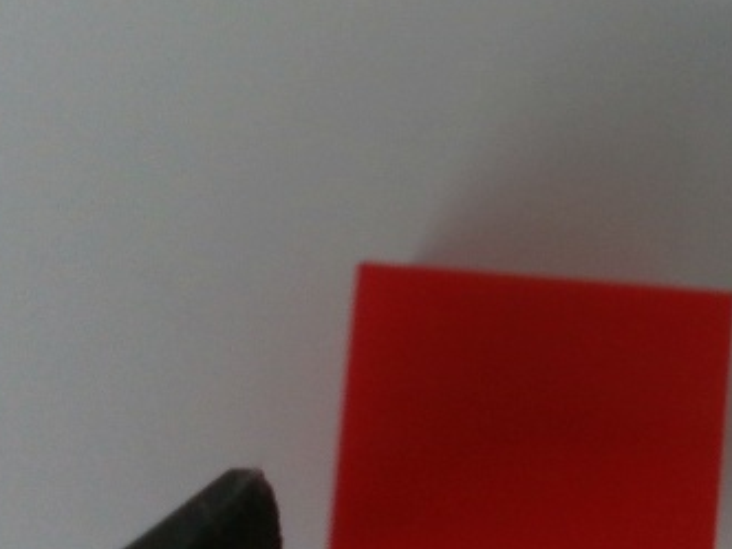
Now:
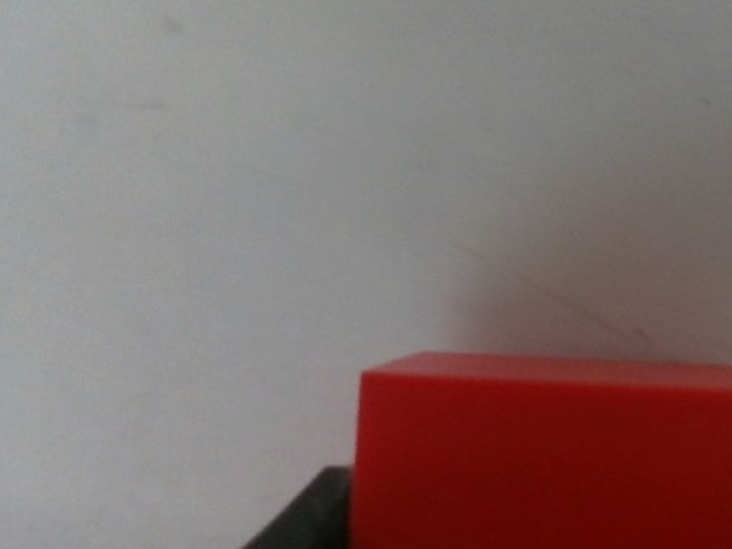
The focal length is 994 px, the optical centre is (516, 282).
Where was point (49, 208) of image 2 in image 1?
out of view
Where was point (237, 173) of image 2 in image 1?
out of view
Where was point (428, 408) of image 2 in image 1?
moved
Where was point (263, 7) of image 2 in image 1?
out of view
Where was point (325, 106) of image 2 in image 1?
out of view
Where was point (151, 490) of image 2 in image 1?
out of view
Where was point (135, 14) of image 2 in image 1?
out of view
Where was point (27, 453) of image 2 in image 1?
out of view
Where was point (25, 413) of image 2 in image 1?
out of view
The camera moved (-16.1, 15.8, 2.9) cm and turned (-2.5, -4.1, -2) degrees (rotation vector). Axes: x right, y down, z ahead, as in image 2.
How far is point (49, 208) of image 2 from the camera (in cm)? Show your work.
Same point in image 1: out of view, so can't triangulate
Depth by eye ≈ 15.8 cm
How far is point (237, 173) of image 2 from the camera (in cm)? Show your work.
Same point in image 1: out of view, so can't triangulate
Depth by eye ≈ 15.6 cm
